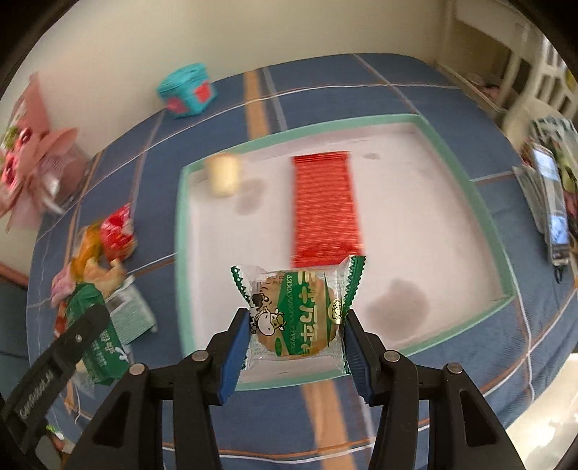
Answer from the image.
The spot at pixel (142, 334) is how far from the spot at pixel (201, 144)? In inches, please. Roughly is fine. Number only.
10
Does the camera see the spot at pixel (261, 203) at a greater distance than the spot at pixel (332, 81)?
no
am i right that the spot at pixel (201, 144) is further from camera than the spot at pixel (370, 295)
yes
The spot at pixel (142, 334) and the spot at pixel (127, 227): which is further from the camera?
spot at pixel (127, 227)
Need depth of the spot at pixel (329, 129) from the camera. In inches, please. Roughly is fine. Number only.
9
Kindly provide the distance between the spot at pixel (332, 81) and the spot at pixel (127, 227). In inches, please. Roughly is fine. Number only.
15
